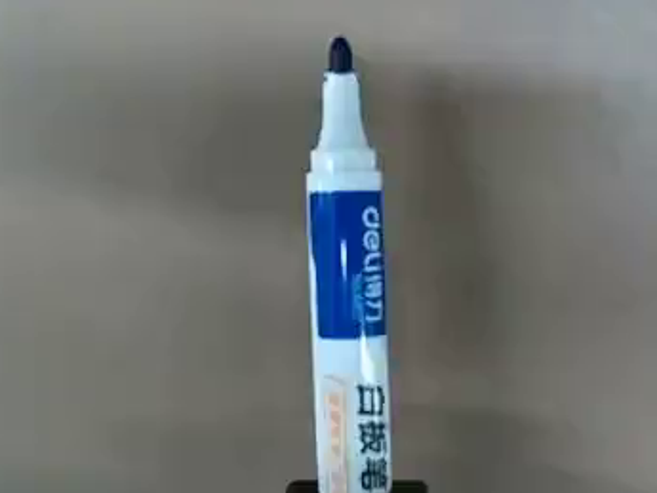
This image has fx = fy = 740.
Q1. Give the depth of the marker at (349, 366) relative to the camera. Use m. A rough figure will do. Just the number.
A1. 0.14

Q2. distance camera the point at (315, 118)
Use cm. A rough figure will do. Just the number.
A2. 17

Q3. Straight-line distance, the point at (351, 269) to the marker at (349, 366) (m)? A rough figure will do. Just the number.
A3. 0.02

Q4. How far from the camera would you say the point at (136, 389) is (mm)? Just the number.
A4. 195

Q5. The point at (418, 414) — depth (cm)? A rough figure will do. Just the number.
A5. 18

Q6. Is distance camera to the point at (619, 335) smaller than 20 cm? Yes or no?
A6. yes

